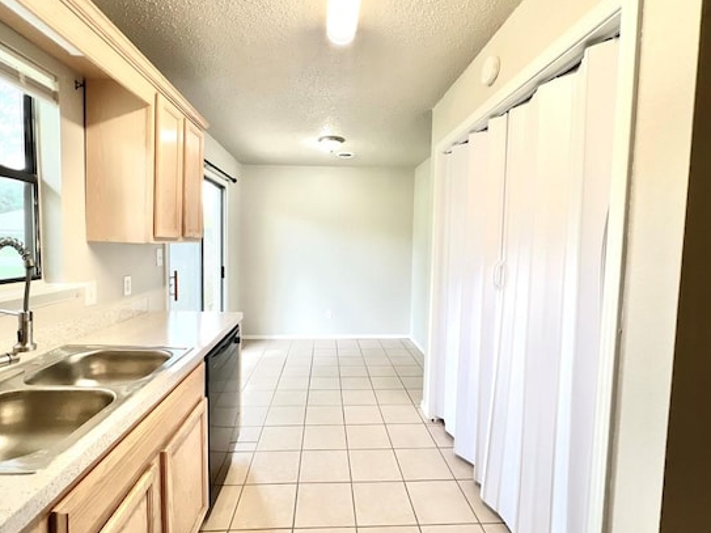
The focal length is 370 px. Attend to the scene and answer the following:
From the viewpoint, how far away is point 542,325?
153 centimetres

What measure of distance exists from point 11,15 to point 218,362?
156 cm

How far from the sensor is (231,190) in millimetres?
4494

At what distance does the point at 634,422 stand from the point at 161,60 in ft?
8.86

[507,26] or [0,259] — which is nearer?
[0,259]

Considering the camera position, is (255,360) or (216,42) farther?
(255,360)

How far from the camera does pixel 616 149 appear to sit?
109 centimetres

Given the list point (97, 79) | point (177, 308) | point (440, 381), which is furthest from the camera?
point (177, 308)

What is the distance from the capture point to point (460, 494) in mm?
2035

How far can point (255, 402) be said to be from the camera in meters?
3.09

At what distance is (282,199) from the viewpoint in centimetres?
505

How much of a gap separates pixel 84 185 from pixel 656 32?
2240 mm

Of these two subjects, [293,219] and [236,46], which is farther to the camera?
[293,219]

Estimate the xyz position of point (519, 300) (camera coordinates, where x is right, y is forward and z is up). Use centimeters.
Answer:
(74, 170, -15)

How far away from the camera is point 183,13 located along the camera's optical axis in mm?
1652

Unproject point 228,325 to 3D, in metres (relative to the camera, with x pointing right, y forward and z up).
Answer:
(-0.73, 2.07, -0.34)

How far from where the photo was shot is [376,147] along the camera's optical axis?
404cm

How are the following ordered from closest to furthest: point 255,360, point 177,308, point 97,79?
1. point 97,79
2. point 177,308
3. point 255,360

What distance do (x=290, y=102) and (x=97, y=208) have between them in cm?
158

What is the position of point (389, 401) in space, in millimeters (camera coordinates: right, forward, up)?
(287, 3205, -1169)

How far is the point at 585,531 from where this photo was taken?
1273mm

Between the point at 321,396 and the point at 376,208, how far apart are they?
9.19ft

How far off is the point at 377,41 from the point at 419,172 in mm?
3185
